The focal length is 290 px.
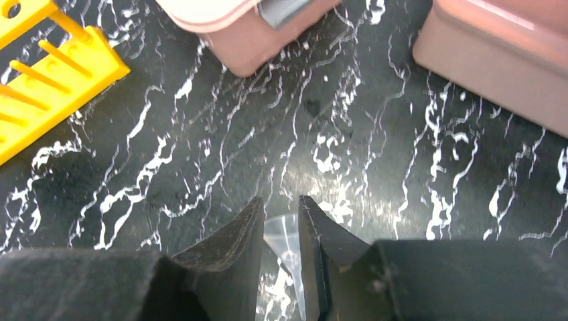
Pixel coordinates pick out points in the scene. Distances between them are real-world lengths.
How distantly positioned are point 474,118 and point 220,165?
0.290m

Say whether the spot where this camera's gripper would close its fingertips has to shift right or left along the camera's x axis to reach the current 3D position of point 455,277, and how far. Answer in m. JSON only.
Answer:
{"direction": "right", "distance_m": 0.021}

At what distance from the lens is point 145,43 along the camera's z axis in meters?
0.365

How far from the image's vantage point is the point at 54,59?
0.341 meters

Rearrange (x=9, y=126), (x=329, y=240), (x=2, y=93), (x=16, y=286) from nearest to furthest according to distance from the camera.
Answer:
(x=16, y=286) → (x=329, y=240) → (x=2, y=93) → (x=9, y=126)

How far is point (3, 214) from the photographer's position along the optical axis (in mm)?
341

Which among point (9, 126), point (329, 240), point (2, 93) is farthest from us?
point (9, 126)

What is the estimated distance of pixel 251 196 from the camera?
0.323 metres

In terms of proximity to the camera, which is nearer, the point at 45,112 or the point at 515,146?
the point at 515,146

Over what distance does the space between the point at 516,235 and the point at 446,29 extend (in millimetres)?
221

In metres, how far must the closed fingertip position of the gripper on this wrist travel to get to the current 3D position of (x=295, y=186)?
0.173

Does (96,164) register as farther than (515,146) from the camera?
Yes

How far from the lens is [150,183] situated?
0.334m

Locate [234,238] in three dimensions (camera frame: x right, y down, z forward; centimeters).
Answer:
(-1.5, 2.3, 8.8)

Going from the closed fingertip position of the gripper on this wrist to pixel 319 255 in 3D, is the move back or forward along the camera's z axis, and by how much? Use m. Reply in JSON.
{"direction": "back", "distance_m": 0.073}

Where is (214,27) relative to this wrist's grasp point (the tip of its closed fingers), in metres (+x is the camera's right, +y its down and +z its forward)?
(-0.049, -0.117, 0.057)

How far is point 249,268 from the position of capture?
9.8cm

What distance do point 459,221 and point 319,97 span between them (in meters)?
0.202

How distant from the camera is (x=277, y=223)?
313 mm

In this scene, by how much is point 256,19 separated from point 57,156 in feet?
0.964

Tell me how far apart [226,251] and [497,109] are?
36.1cm

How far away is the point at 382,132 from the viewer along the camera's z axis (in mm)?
325

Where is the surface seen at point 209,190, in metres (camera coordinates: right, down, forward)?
(-0.085, 0.031, 0.327)

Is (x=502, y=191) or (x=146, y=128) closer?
(x=502, y=191)

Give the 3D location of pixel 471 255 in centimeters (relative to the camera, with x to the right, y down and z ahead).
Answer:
(2.2, 1.1, 3.4)

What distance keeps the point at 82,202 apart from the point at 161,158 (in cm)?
10.6

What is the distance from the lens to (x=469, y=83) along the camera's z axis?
305 mm
